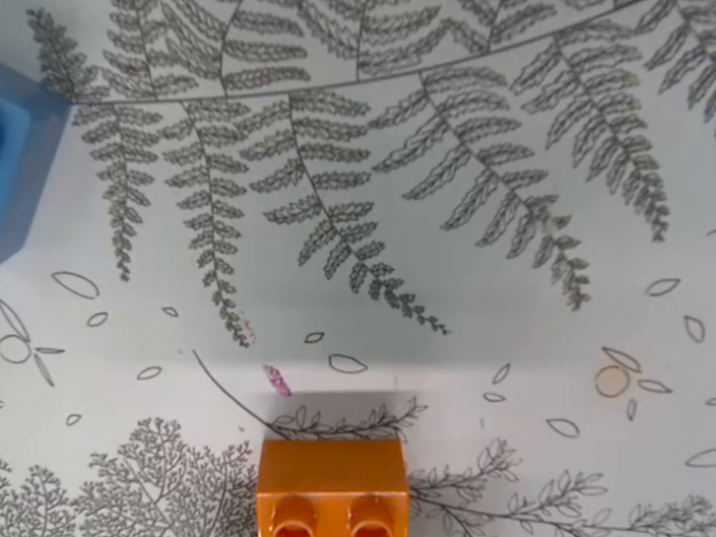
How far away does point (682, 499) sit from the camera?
0.16 metres

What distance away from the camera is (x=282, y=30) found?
12.8 centimetres

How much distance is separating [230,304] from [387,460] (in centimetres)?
4.6

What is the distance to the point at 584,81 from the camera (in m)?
0.13

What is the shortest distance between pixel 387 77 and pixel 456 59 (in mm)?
13

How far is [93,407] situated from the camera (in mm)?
147

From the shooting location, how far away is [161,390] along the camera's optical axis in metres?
0.15

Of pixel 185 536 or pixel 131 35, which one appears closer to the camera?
pixel 131 35

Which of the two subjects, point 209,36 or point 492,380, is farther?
point 492,380

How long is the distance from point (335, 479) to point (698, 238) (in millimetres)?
86

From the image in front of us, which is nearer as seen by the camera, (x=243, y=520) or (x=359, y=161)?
(x=359, y=161)

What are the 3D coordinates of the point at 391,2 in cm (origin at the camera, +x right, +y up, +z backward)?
(0.5, 4.4, -12.8)

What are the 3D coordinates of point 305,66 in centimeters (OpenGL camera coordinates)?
(-1.0, 3.4, -13.0)

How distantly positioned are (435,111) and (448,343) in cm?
4.5

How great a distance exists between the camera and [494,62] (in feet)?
0.43

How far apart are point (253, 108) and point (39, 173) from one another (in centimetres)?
4.2

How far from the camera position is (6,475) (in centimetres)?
15.1

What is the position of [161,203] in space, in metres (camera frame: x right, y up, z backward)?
(-0.039, 0.012, -0.135)

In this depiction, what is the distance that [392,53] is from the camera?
13.0 centimetres

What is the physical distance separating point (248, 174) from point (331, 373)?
4.4 cm

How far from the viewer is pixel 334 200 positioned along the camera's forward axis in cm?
13.7
